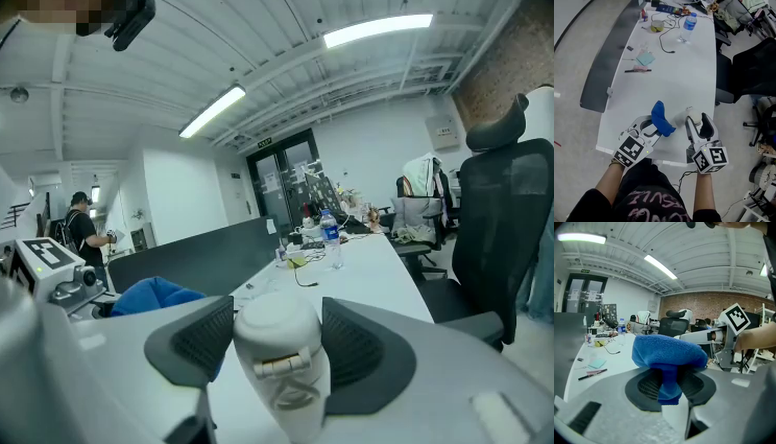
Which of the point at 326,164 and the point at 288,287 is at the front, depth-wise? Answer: point at 288,287
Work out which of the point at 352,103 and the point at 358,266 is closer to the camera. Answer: point at 358,266
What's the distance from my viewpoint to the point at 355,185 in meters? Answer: 3.02
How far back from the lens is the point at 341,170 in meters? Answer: 3.11
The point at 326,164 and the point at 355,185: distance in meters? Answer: 0.77
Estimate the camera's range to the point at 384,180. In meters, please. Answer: 2.73
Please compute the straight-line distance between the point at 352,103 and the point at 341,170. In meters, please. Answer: 1.37
